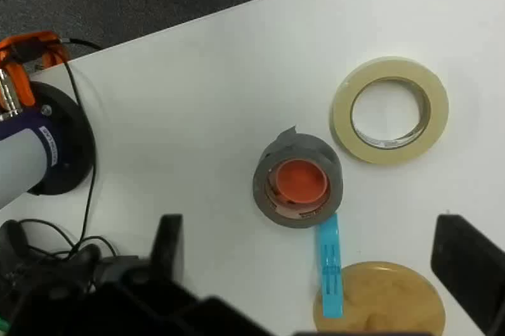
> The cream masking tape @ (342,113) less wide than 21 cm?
yes
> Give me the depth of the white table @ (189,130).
I'd say 58.9 cm.
